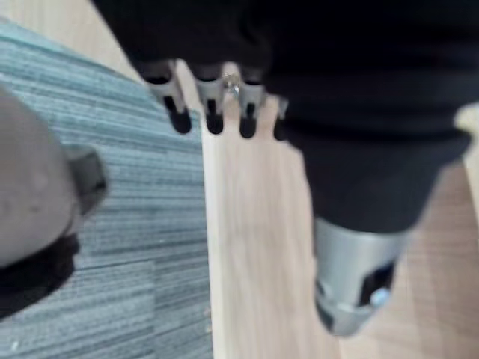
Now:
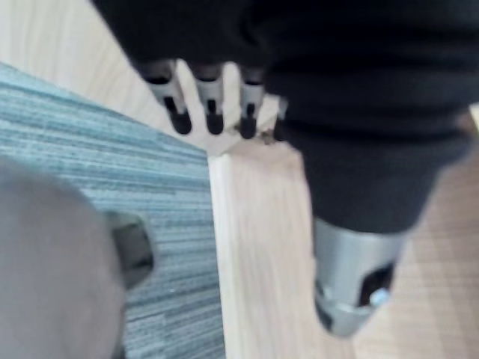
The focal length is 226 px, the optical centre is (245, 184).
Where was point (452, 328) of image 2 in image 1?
[423, 291]
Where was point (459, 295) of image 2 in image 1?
[434, 261]
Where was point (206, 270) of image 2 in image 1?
[195, 226]
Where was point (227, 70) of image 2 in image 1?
hidden
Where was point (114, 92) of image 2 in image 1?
[100, 44]
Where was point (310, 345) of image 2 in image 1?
[288, 297]
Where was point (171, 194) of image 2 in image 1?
[162, 153]
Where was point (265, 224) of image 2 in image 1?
[253, 187]
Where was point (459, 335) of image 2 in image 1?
[429, 297]
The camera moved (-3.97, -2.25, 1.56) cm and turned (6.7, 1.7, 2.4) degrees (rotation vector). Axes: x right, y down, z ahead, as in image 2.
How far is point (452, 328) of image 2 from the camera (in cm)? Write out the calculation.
Same point in image 1: (423, 291)
Lens distortion: too large to triangulate
Estimated depth ~ 43.4 cm
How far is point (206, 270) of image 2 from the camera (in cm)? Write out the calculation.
Same point in image 1: (195, 226)
Lens distortion: small
With the camera's turn undone = (195, 226) rotated by (-6.7, -1.7, -2.4) degrees = (189, 257)
Disparity in x = 189 - 206 = -17 px
Pixels from centre = 189 - 245 = -56 px
Depth = (focal length * move right - pixels from centre * move ahead) / disparity = (226 * (-3.97) - (-56) * 1.56) / (-17) = (-897.22 - (-87.36)) / (-17) = -809.86 / (-17) = 47.6 cm
